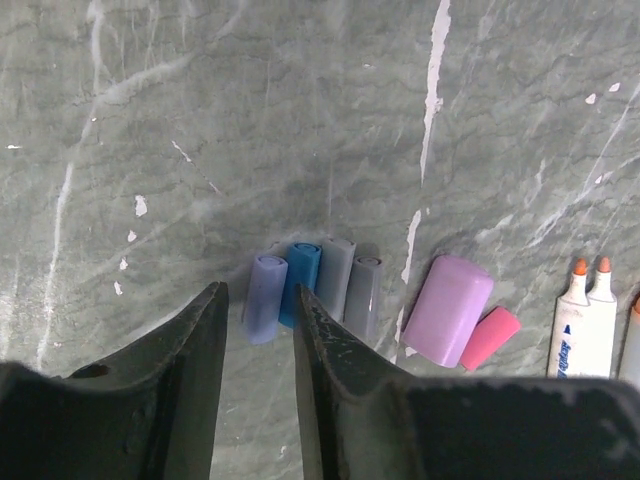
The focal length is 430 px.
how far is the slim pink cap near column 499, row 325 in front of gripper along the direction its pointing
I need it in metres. 0.010
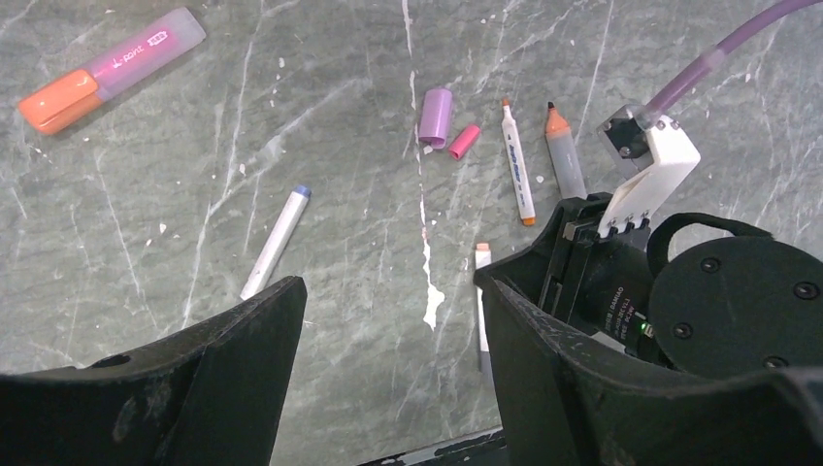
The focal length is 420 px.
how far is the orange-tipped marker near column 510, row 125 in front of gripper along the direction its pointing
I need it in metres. 0.221
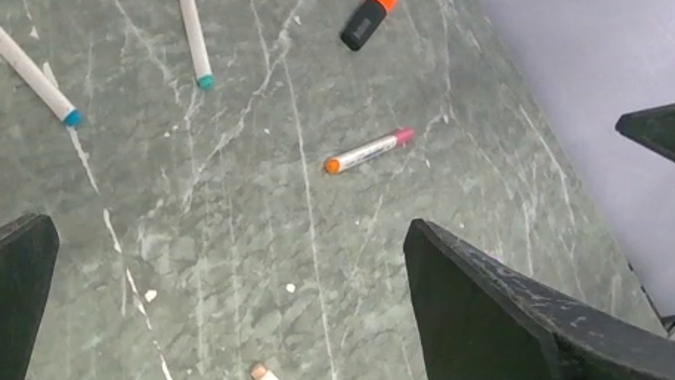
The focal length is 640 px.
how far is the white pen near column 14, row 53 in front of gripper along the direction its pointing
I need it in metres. 0.238
